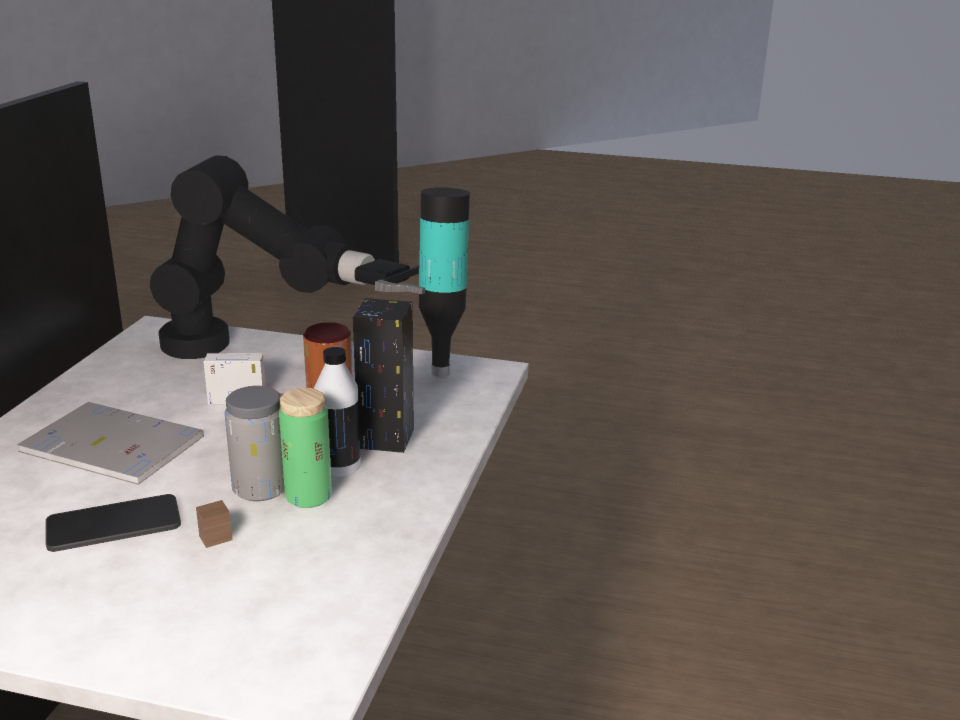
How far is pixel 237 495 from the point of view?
4.506 feet

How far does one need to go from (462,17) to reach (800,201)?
75.08 inches

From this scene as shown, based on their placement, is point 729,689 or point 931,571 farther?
point 931,571

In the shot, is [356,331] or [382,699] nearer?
[356,331]

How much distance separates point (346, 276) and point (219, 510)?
563mm

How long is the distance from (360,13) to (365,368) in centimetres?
248.3

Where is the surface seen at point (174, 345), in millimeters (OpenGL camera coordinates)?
(-516, 24, -1752)

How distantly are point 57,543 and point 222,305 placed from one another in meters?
2.45

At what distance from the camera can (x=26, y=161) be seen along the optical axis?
1644 millimetres

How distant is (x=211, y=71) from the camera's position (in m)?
4.69

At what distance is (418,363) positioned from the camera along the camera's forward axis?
5.787ft

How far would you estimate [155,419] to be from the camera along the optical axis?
1545 millimetres

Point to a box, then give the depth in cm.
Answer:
[384, 373], 144.3 cm

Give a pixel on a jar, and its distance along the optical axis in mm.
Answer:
[254,442], 1328 mm

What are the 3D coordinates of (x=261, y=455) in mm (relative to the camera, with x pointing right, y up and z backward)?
(-282, -123, -1339)

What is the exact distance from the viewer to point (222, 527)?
50.33 inches

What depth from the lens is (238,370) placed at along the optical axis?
159.2cm

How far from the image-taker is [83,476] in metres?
1.42
